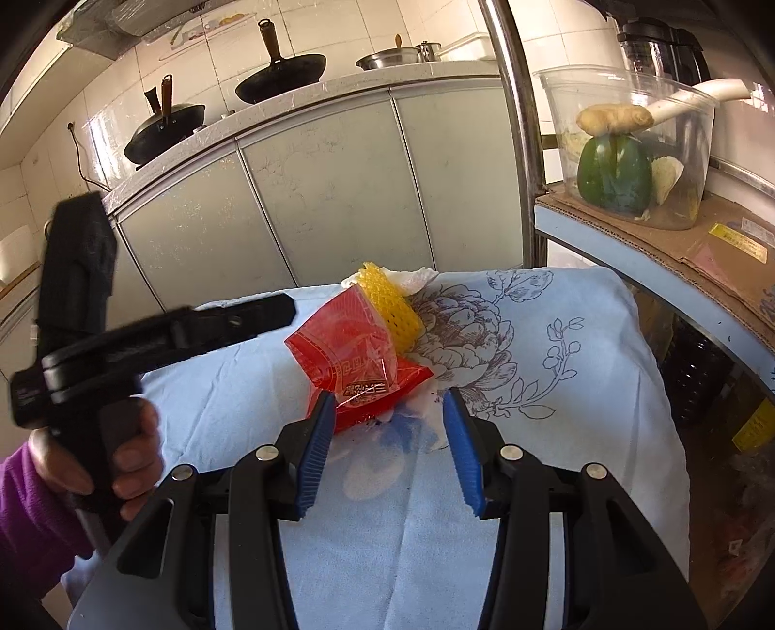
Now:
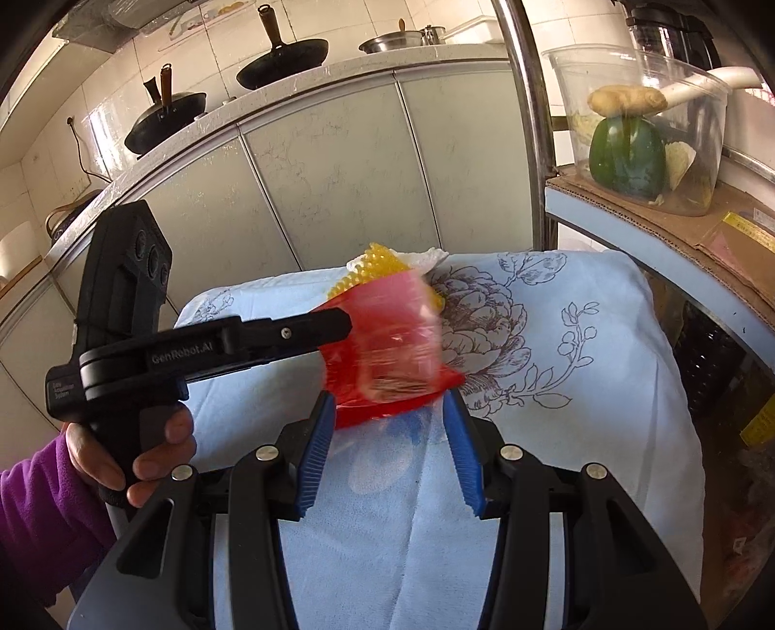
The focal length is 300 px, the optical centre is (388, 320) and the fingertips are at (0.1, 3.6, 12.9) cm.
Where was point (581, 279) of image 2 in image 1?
[566, 296]
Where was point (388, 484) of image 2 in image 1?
[381, 490]
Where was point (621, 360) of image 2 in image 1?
[604, 372]
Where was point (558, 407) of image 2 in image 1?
[543, 418]
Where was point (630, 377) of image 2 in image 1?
[613, 388]
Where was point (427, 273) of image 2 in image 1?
[418, 292]
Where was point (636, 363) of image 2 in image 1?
[619, 376]
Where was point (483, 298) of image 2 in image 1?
[472, 315]
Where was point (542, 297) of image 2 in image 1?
[528, 313]
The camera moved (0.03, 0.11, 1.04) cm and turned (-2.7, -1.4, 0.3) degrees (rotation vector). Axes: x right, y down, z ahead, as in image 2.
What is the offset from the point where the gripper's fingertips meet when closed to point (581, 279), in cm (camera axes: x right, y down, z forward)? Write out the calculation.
Match in image 1: (566, 296)
Lens distortion: too large to triangulate
Depth ≈ 18.7 cm
Right of the camera ≈ 14.3 cm
Down from the camera ≈ -3.0 cm
Offset = (right, down, depth) − fingertips = (14.3, -3.0, 18.7) − (0.1, 3.6, 12.9) = (14.2, -6.6, 5.8) cm
Would the fingertips close on that exact spot? no
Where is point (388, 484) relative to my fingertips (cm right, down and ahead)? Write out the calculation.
Match in image 1: (381, 490)
Lens distortion: too large to triangulate
Depth ≈ 14.0 cm
Right of the camera ≈ 0.0 cm
Down from the camera ≈ 8.6 cm
Offset = (right, down, depth) − fingertips = (0.0, 8.6, 14.0) − (0.1, 3.6, 12.9) = (-0.1, 5.0, 1.1) cm
Would the fingertips close on that exact spot? no
